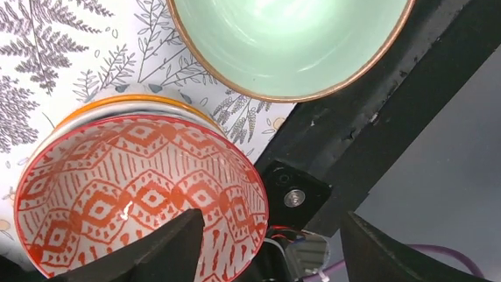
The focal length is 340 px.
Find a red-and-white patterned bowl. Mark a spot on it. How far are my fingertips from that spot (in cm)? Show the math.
Where the fingertips would meet: at (270, 217), depth ≈ 14.9 cm
Red-and-white patterned bowl: at (111, 180), depth ≈ 19.8 cm
Forward = object depth − fingertip depth = 19.8 − 14.9 = 4.9 cm
Right of the fingertips ≈ -9.2 cm
Down from the fingertips ≈ -1.5 cm
Straight-line distance = √(forward² + right² + down²) = √(4.9² + (-9.2)² + (-1.5)²) = 10.5 cm
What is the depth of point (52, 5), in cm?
18.7
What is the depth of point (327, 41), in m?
0.20
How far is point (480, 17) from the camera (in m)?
0.26
